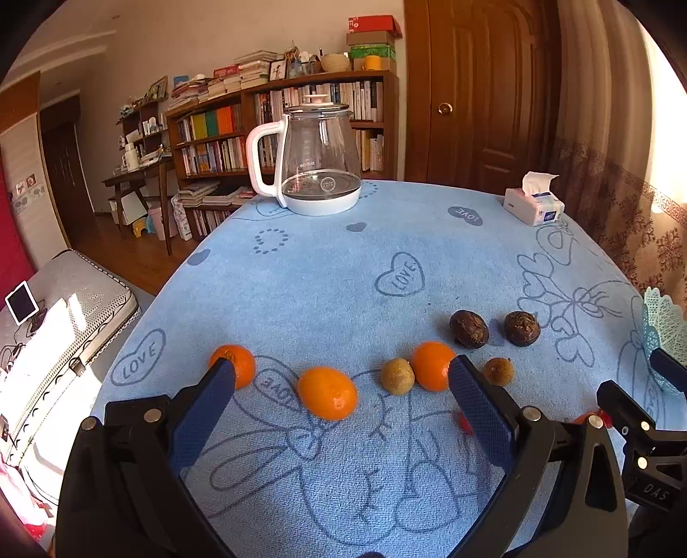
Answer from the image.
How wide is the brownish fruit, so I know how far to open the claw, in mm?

26 millimeters

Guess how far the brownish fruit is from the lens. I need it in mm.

182 millimeters

